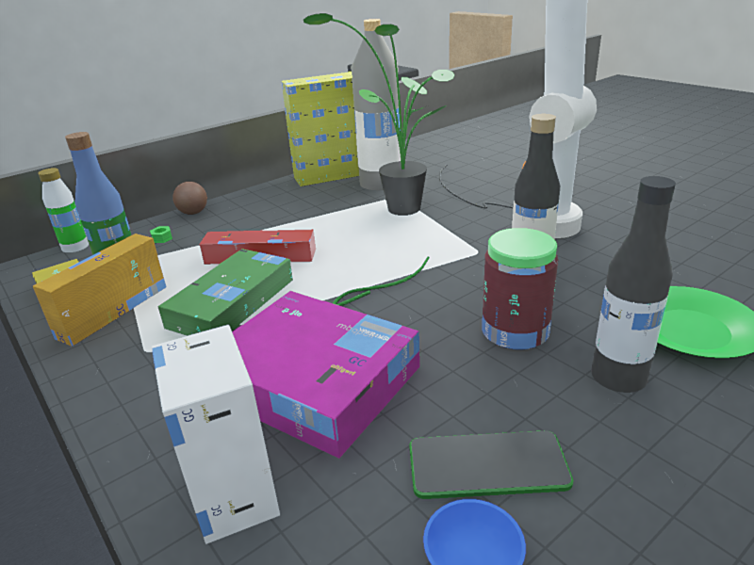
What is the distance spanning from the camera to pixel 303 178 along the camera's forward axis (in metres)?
1.215

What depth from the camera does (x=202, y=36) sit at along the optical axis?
3723mm

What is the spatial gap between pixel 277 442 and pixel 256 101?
3798 mm

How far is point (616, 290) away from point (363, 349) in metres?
0.269

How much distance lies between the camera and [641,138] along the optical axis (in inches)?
53.67

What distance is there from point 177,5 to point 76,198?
10.796 feet

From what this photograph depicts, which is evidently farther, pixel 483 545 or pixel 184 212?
pixel 184 212

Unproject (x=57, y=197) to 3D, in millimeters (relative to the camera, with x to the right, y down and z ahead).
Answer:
(-527, -141, 964)

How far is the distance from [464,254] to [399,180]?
192 mm

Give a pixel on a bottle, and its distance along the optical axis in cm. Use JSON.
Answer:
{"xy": [635, 293], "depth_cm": 57.3}

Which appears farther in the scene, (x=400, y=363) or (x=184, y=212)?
(x=184, y=212)

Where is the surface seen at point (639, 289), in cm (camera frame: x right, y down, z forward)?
(25.6, 0.7, 57.0)

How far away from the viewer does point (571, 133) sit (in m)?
0.862

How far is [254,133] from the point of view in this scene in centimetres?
129.1

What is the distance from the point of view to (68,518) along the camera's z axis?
1.657 m

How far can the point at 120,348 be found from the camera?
757mm

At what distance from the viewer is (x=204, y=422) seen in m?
0.443
